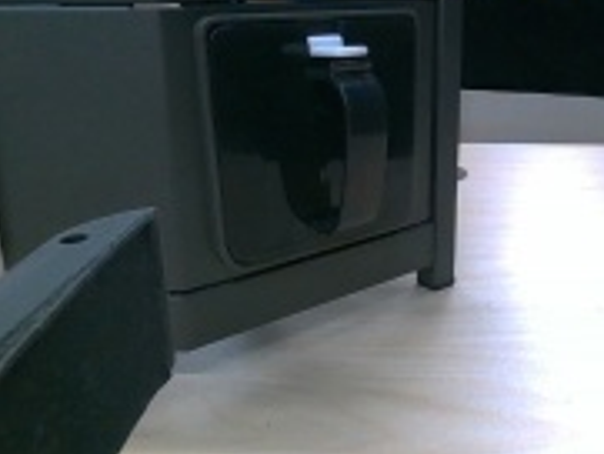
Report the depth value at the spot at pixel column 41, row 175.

8.6 in

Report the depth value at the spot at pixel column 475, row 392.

8.6 in

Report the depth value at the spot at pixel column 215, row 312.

8.7 in

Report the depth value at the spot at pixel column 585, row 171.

18.0 in

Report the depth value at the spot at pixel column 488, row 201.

15.9 in

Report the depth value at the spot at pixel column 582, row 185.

16.7 in

